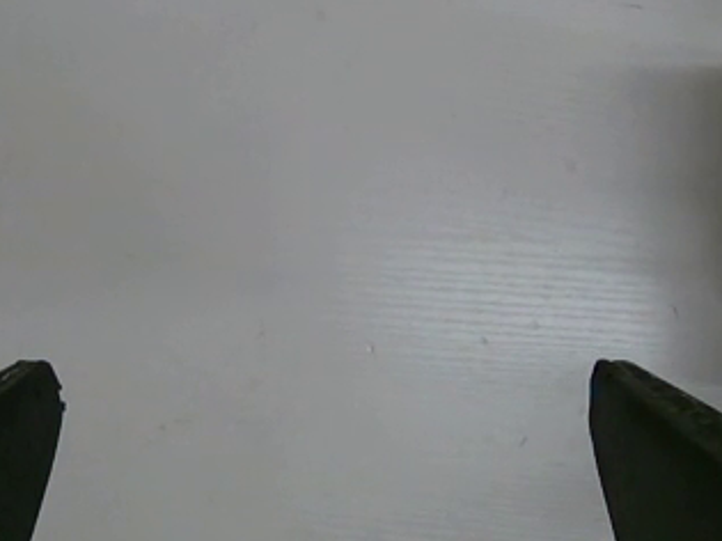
Range to pixel (53,14)? I need it in cm.
38.7 centimetres
Which is farther out, pixel (317,494) or pixel (668,53)?
pixel (668,53)
Is the distance from the camera to pixel (686,21) greater than the distance to pixel (90,177)?
yes
I'd like the distance from the camera to pixel (299,425). I need it in cm.
36.6 centimetres
